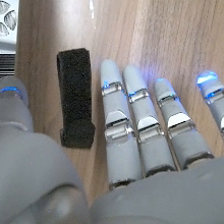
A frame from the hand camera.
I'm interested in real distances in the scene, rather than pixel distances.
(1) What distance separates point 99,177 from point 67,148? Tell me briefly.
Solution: Close to 45 millimetres.
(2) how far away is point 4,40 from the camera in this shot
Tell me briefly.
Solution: 678 millimetres.
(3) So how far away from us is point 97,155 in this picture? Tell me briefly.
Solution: The camera is 235 millimetres from point 97,155.
